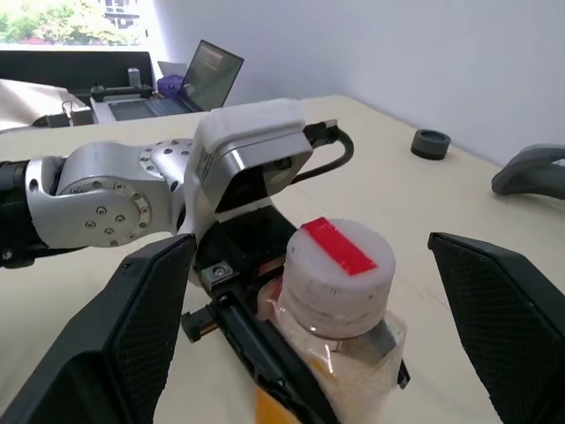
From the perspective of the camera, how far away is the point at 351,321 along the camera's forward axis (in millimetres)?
129

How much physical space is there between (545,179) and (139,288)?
0.604m

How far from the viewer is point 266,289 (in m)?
0.167

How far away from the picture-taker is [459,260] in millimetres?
89

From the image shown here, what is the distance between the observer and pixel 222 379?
0.263 metres

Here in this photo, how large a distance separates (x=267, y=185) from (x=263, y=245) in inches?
1.29

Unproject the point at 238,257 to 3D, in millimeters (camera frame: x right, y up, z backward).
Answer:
(-19, -22, -169)

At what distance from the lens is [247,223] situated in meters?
0.186

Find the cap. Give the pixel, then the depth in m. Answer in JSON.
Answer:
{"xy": [339, 269], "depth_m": 0.126}

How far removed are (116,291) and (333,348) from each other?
0.091m

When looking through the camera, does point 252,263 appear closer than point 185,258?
No

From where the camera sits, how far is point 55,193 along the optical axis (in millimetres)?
208

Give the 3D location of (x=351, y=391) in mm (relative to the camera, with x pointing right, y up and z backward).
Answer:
(27, -68, -130)

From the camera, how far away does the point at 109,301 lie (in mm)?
65

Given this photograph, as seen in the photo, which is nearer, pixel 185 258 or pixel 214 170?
pixel 185 258

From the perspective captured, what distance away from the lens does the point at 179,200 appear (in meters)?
0.206
